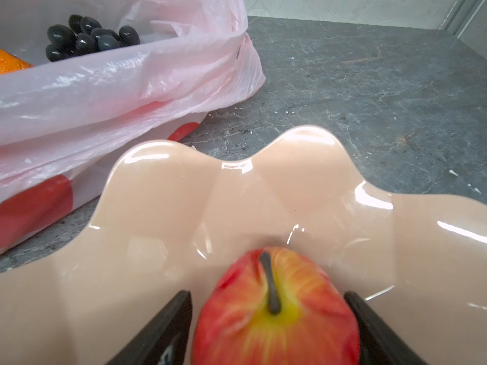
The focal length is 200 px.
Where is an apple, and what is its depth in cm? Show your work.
Location: (277, 316)
Opposite edges: (203, 306), (348, 306)
Span in pixels = 348 − 203 = 145 px
Actual span ≈ 4.9 cm
Distance = focal length × actual span ÷ span in pixels = 200 × 4.9 ÷ 145 = 6.8 cm
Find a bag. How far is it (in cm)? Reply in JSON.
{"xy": [72, 110], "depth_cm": 10.5}
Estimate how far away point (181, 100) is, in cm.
14.0
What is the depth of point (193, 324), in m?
0.11
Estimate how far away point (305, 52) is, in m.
0.34
